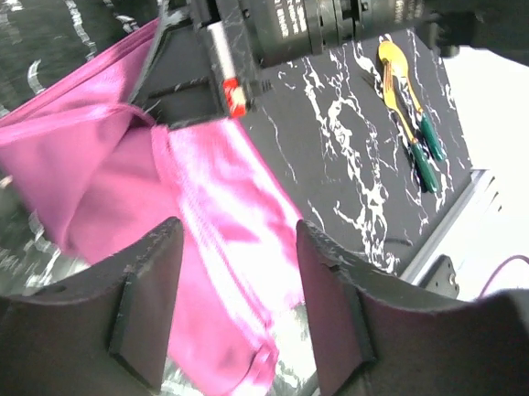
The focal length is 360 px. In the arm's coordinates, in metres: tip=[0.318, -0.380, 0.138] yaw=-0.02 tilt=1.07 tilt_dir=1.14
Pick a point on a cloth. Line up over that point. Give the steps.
Cloth: at (102, 174)
Where the gripper would land: (141, 217)
Gap right in the picture ≈ -0.028 m
Gap up in the picture ≈ 0.027 m
Picture right, in the arm's axes = (cos(yaw), sin(yaw)) = (cos(-0.02), sin(-0.02)) = (1.000, -0.020)
Picture up, in the arm's axes = (-sin(yaw), cos(yaw)) = (0.020, 1.000)
Move = gap right × picture right + gap up × picture up = -0.028 × (1.000, -0.020) + 0.027 × (0.020, 1.000) = (-0.027, 0.028) m
Goal = tip + move = (0.318, -0.380) + (-0.027, 0.028) = (0.291, -0.352) m
Distance to move = √((-0.027)² + 0.028²) = 0.039 m
Lined up before moving (within 0.02 m)? 0.039 ≥ 0.02, so no
